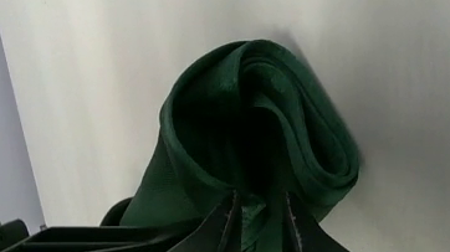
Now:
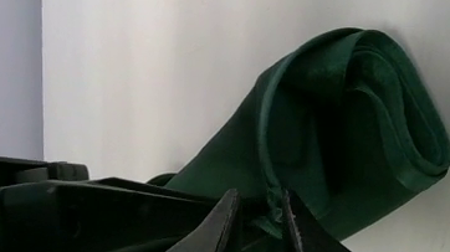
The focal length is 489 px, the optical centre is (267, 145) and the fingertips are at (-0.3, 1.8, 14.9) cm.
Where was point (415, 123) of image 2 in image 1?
[319, 133]
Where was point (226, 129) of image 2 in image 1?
[159, 155]
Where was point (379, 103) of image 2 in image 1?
[282, 117]
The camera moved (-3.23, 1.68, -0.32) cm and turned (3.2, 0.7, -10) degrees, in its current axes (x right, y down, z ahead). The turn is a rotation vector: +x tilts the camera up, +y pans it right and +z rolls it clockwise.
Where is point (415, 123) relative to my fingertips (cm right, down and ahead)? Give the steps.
Same point in image 1: (319, 133)
Lens distortion: small
Without the rotation = (319, 133) rotated by (-3.2, -0.7, 10) degrees = (312, 169)
Disparity in x = 312 - 415 = -103 px
Pixels from centre = 312 - 267 = 45 px
Depth = (focal length × move right - pixels from centre × move ahead) / disparity = (489 × (-3.23) - 45 × (-0.32)) / (-103) = (-1579.47 - (-14.4)) / (-103) = -1565.07 / (-103) = 15.2 cm
Right of the camera = (x - centre x) × depth / focal length = (415 - 267) × 15.2 / 489 = 4.6 cm
Down from the camera = (y - centre y) × depth / focal length = (123 - 145) × 15.2 / 489 = -0.7 cm
From the fingertips = (right, down, depth) - fingertips = (4.6, -0.7, 15.2) - (-0.3, 1.8, 14.9) = (4.9, -2.5, 0.3) cm
Would closing now pinch that exact spot? no
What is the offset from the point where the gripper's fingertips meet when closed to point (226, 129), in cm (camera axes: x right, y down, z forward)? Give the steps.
Same point in image 1: (159, 155)
Lens distortion: small
Without the rotation = (159, 155) rotated by (-3.2, -0.7, 10) degrees = (150, 163)
Disparity in x = 150 - 226 = -76 px
Pixels from centre = 150 - 267 = -117 px
Depth = (focal length × move right - pixels from centre × move ahead) / disparity = (489 × (-3.23) - (-117) × (-0.32)) / (-76) = (-1579.47 - 37.44) / (-76) = -1616.91 / (-76) = 21.3 cm
Right of the camera = (x - centre x) × depth / focal length = (226 - 267) × 21.3 / 489 = -1.8 cm
Down from the camera = (y - centre y) × depth / focal length = (129 - 145) × 21.3 / 489 = -0.7 cm
From the fingertips = (right, down, depth) - fingertips = (-1.8, -0.7, 21.3) - (-0.3, 1.8, 14.9) = (-1.5, -2.5, 6.4) cm
Would closing now pinch that exact spot? no
